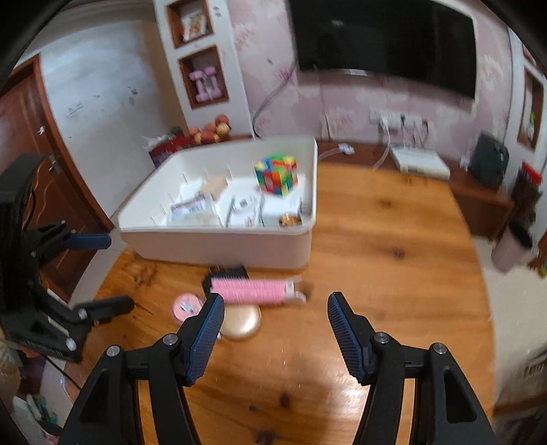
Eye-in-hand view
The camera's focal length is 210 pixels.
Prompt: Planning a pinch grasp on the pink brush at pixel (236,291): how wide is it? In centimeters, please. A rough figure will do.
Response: about 3 centimeters

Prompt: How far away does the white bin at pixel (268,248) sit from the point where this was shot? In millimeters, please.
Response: about 233 millimeters

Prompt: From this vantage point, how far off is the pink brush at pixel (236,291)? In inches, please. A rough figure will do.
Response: about 9 inches

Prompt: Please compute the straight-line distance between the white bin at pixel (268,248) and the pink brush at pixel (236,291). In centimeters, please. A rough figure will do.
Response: about 6 centimeters

